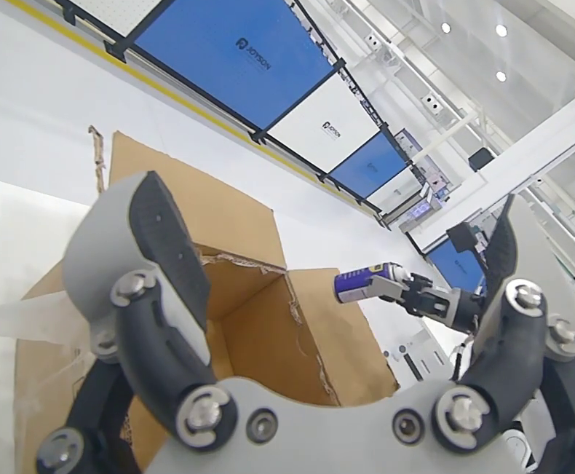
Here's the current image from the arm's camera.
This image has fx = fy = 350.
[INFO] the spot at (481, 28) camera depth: 6.0m.
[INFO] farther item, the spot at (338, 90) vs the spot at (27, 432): The spot at (338, 90).
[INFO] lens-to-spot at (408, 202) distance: 5.9m.
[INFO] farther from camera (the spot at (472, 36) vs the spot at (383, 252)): The spot at (472, 36).
